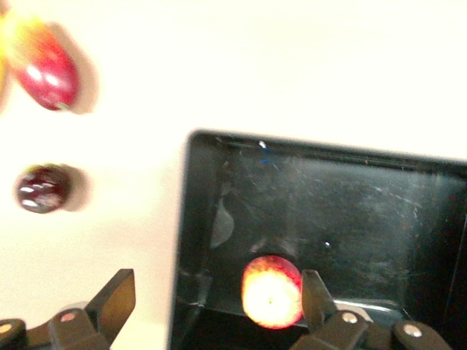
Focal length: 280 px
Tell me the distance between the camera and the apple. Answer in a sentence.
In camera coordinates, the apple has a depth of 29.3 cm.
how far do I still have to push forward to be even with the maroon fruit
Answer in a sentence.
For the fingertips to be even with the maroon fruit, the arm must advance 17.5 cm.
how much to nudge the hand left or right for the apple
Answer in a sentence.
Seen from the wrist camera, the apple is offset from the fingertips by 4.7 cm to the right.
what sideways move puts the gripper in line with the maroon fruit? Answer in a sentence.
The lateral shift required before the jaws line up with the maroon fruit is 22.2 cm to the left.
